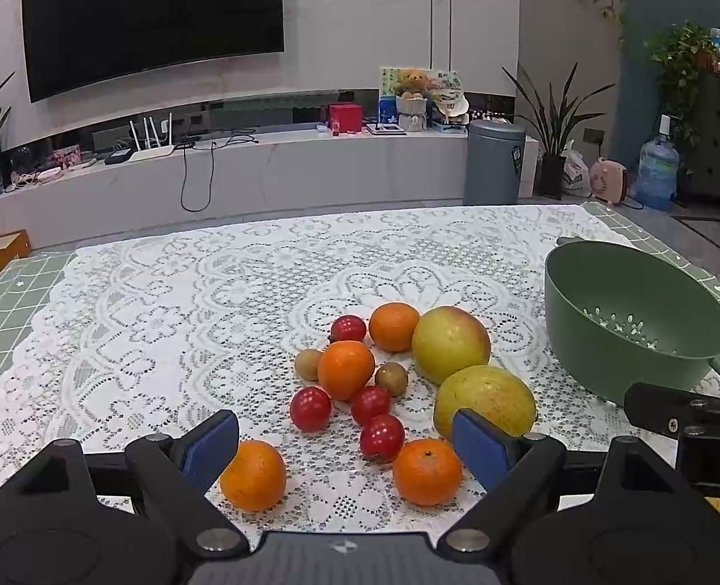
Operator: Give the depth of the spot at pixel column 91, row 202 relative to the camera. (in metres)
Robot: Around 1.580 metres
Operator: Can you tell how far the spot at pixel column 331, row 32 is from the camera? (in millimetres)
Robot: Around 1685 millimetres
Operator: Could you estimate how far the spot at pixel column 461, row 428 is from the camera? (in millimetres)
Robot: Around 136 millimetres
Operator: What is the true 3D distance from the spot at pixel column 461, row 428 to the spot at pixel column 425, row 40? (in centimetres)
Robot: Around 211.1 centimetres
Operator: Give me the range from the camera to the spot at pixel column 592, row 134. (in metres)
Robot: Around 2.216 metres
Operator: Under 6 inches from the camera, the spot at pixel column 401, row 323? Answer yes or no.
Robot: No
